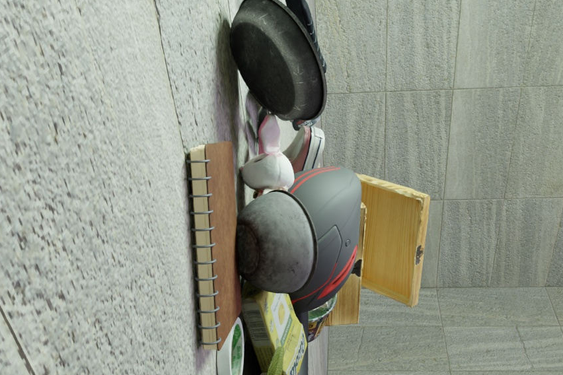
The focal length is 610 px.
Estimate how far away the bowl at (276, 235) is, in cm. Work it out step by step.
Edges: (277, 190), (276, 293)
True size ≈ 13.8 cm
Size in pixels = sqrt((277 - 276)^2 + (293 - 190)^2) = 103 px
Distance from the camera = focal length * true size / size in pixels = 610 * 13.8 / 103 = 81.7 cm
